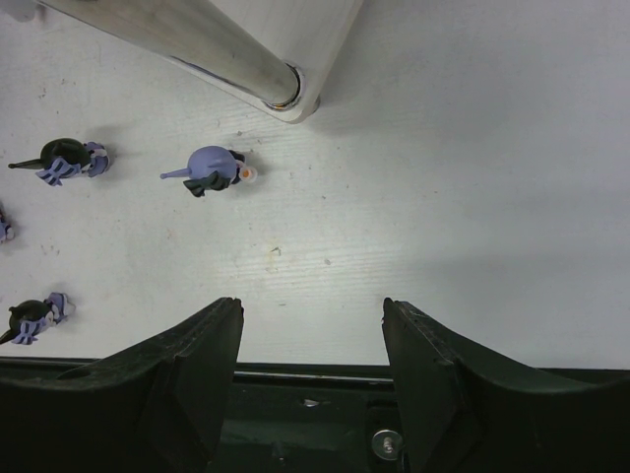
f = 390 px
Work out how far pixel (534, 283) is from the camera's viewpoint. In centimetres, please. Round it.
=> 29 cm.
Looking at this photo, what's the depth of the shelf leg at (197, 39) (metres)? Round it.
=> 0.13 m.
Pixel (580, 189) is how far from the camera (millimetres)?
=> 275 mm.
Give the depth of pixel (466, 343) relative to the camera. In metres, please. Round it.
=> 0.09 m.
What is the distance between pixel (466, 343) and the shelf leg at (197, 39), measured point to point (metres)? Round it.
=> 0.12 m.
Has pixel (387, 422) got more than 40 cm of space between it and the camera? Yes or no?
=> No.
